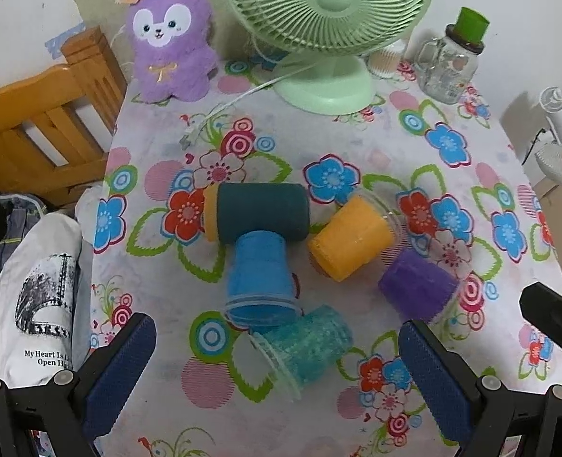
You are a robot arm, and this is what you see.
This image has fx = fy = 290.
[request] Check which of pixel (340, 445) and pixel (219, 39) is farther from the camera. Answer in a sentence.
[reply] Seen from the camera, of pixel (340, 445) and pixel (219, 39) the further one is pixel (219, 39).
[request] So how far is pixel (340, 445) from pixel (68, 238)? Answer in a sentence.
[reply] The straight-line distance between pixel (340, 445) and pixel (68, 238) is 59.8 centimetres.
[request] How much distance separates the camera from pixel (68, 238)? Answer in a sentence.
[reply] The depth of pixel (68, 238) is 48.8 centimetres.
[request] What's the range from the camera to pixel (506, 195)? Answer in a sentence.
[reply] Pixel (506, 195) sits 37.7 centimetres from the camera.
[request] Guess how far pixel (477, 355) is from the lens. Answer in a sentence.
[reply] The z-distance from the camera to pixel (477, 355) is 28.3 centimetres.
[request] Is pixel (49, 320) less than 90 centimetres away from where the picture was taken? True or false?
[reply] true
